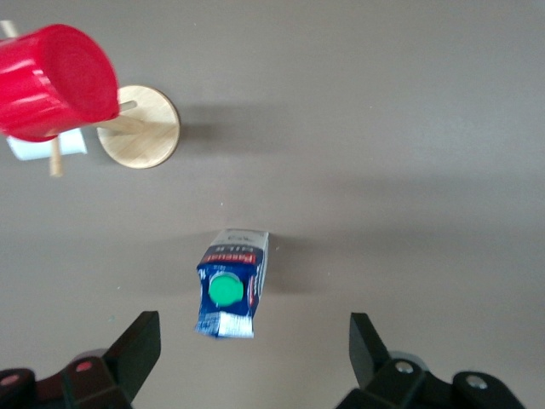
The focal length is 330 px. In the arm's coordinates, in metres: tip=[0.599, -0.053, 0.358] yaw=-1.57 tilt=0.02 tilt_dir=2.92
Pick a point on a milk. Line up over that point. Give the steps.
Milk: at (231, 285)
Spot straight below the gripper: (270, 221)
Gap right in the picture ≈ -0.038 m
Gap up in the picture ≈ -0.037 m
Picture right, in the arm's axes = (cos(yaw), sin(yaw)) = (cos(-1.57), sin(-1.57)) = (0.001, -1.000)
Picture up, in the arm's axes = (-sin(yaw), cos(yaw)) = (1.000, 0.001)
Move = gap right · picture right + gap up · picture up = -0.038 · (0.001, -1.000) + (-0.037) · (1.000, 0.001) = (-0.037, 0.038) m
Target = tip + move = (0.599, -0.053) + (-0.037, 0.038) = (0.562, -0.015) m
Distance to move = √((-0.037)² + 0.038²) = 0.053 m
Already lined up (within 0.02 m)? 0.053 ≥ 0.02, so no
